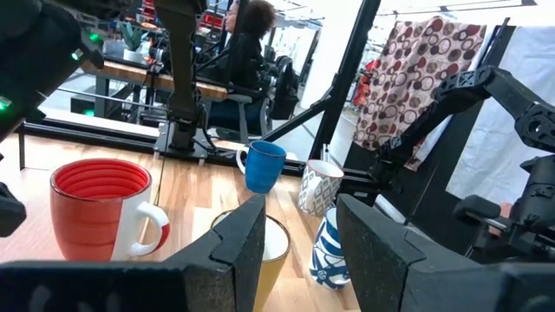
From the camera's view, does the blue-patterned mug at (328, 265) add to the count of things on the gripper's left side? -> No
Looking from the bottom of the picture upward, is the red mug at (101, 208) seen later than the blue-patterned mug at (328, 265)? -> Yes
Suppose I flip the picture like a mirror. Where does the red mug at (101, 208) land relative to the blue-patterned mug at (328, 265): right or left? -> Right
If someone blew on the red mug at (101, 208) from the side facing away from the middle of the photo, which way would it drift in the image, right or left? -> Right
